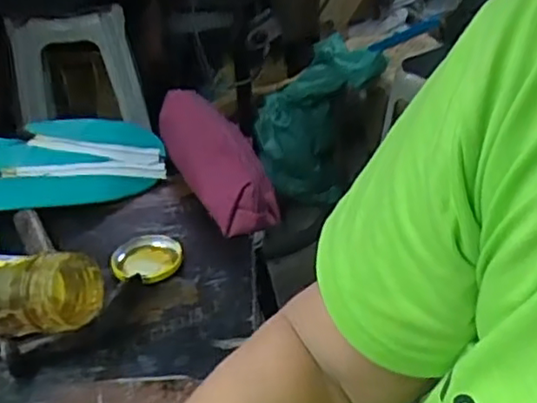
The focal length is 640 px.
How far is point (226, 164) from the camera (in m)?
0.63
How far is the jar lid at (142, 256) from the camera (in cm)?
57.2
